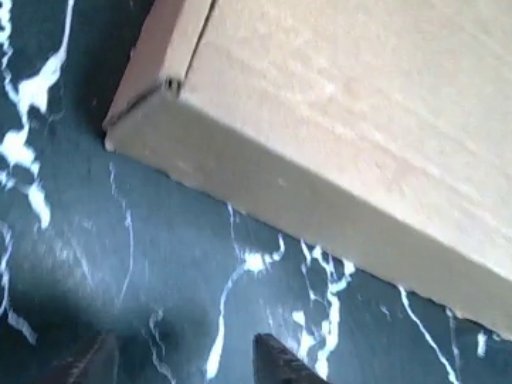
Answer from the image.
the cardboard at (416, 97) lateral side vs the fingertips ... right
